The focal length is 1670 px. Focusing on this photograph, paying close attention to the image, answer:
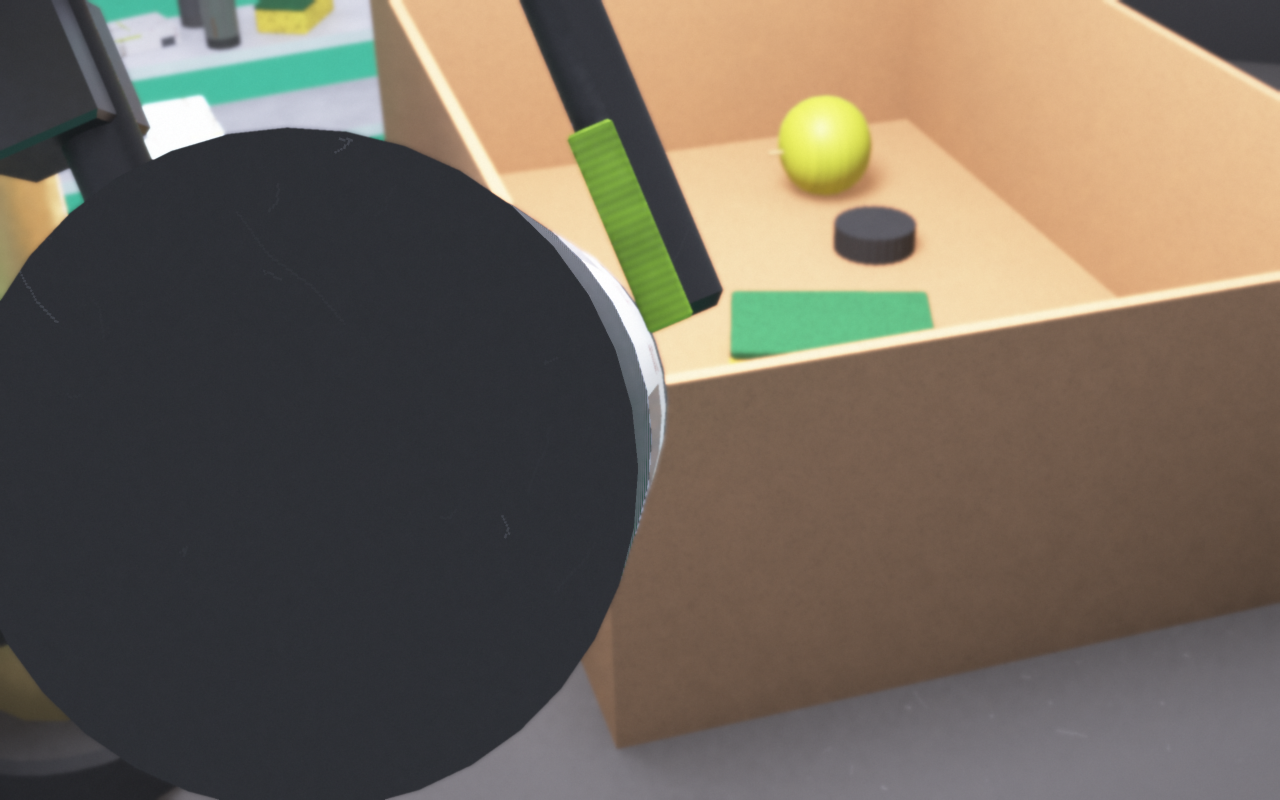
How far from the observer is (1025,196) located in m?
1.10

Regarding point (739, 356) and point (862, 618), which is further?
point (739, 356)

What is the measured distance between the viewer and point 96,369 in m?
0.15

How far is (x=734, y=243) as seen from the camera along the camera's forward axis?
3.573ft

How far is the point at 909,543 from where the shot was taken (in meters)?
0.68

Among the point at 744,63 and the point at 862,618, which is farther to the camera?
the point at 744,63

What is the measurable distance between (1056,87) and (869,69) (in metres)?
0.22

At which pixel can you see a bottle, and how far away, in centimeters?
(314, 465), 14.6 centimeters

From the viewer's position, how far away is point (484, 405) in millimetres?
145

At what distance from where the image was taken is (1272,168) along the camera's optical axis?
2.764 feet

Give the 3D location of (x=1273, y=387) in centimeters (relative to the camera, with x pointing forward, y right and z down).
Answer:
(69.2, 26.3, -0.5)

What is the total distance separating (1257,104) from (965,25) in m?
0.33

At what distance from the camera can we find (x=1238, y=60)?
136.3 cm

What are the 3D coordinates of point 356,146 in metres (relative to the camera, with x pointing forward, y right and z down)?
(0.145, -0.025, -0.022)

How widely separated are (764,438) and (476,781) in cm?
18.5

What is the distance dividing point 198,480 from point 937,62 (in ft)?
3.64

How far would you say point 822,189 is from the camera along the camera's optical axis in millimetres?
1128

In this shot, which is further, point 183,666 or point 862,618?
point 862,618
